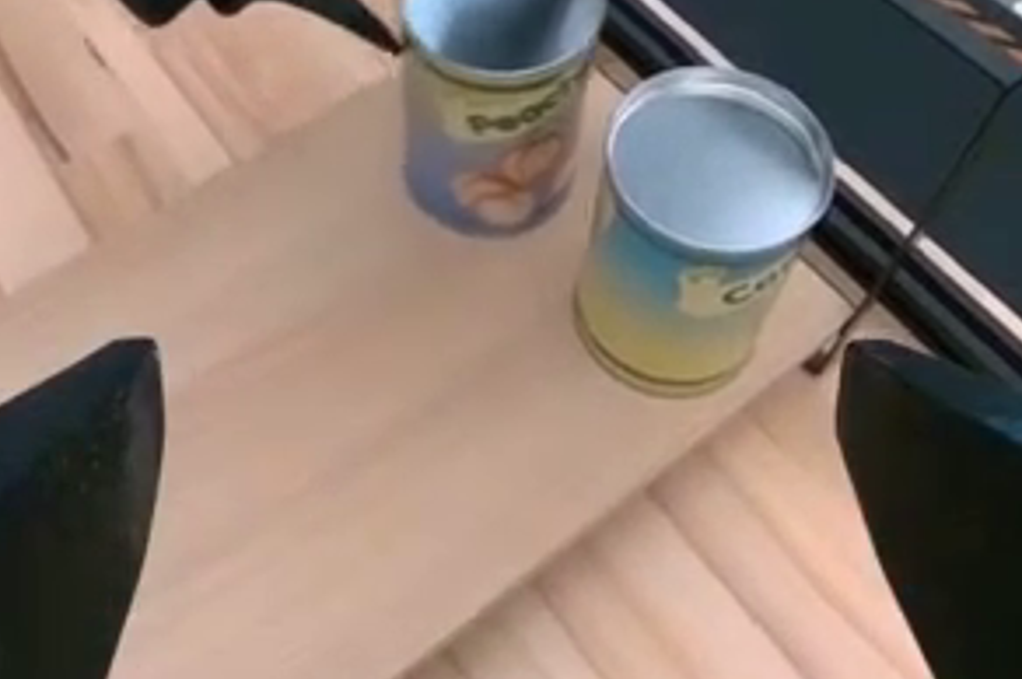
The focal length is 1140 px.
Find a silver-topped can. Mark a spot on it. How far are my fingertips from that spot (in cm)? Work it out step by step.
Where the fingertips would meet: pixel (517, 378), depth: about 10.9 cm
Silver-topped can: pixel (495, 75), depth: about 36.3 cm
Ahead = object depth - fingertip depth = 36.3 - 10.9 = 25.4 cm
Right of the fingertips: about 1.7 cm
Down from the fingertips: about -5.4 cm
Total distance = sqrt(ahead^2 + right^2 + down^2) = sqrt(25.4^2 + 1.7^2 + (-5.4)^2) = 26.0 cm
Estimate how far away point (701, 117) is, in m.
0.35
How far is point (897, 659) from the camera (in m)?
0.39
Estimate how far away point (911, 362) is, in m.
0.10
